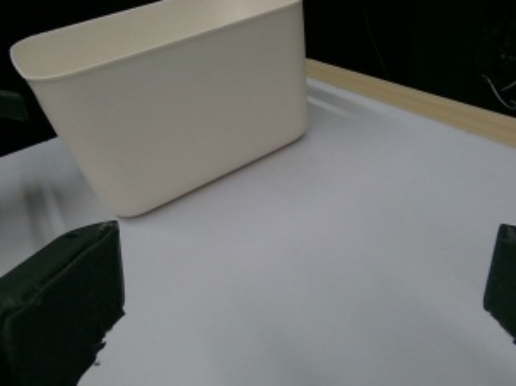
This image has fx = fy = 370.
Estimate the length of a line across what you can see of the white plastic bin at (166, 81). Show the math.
Actual span ~ 23.4 cm
Opposite edges: (56, 132), (304, 66)
Span in pixels = sqrt((304 - 56)**2 + (132 - 66)**2) = 257 px
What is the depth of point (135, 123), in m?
0.303
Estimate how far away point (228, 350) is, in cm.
23.9
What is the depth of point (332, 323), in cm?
24.2
